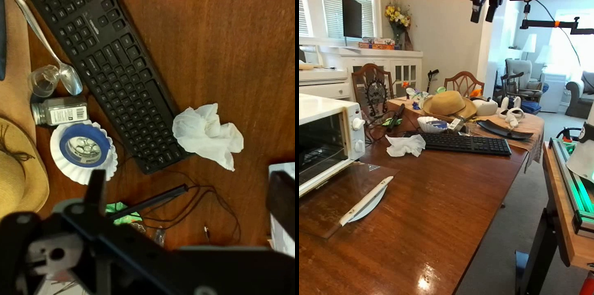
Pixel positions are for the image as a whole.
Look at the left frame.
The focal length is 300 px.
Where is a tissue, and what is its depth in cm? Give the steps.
Pixel: (207, 133)
Opposite edges: (176, 116), (244, 146)
Span in pixels = √((244 − 176)² + (146 − 116)²) = 74 px
Actual span ≈ 15.7 cm
Distance from the camera = focal length × actual span / span in pixels = 300 × 15.7 / 74 = 63.6 cm
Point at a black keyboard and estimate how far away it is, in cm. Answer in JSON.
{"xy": [120, 84], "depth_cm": 58.4}
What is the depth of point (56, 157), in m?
0.69
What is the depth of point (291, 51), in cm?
53.1
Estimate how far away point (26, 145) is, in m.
0.71
